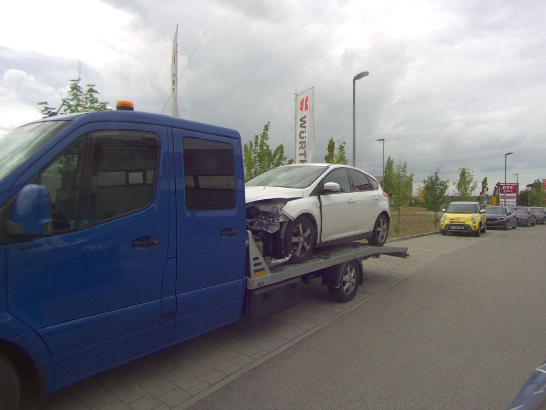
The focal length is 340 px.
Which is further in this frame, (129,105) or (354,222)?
(354,222)

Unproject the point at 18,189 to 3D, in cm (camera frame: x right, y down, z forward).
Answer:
(-157, -9, 209)

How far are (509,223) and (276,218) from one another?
2168cm

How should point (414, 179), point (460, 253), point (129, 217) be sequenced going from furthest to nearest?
point (414, 179)
point (460, 253)
point (129, 217)

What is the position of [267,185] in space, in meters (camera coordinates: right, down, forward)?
(-0.07, -0.27, 4.86)

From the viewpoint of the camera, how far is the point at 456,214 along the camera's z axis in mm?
16573

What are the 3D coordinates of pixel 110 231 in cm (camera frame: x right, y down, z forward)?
(-119, 19, 249)

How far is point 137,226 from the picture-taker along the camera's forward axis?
8.59 ft

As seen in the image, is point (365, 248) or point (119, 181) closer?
point (119, 181)

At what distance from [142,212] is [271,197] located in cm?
205

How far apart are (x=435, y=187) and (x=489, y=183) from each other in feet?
131

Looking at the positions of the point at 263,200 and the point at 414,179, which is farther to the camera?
the point at 414,179

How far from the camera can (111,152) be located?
254 cm

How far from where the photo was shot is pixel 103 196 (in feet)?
8.18

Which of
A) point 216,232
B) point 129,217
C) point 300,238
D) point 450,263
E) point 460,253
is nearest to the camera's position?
point 129,217

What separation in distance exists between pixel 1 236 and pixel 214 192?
179 cm

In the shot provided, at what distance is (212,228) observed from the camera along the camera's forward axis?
3211 millimetres

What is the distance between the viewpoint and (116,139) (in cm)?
260

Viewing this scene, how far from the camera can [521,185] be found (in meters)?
45.0

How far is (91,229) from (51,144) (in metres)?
0.61

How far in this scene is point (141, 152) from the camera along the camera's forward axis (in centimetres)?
275

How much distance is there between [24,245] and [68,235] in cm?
25

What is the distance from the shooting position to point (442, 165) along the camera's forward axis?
1158 inches
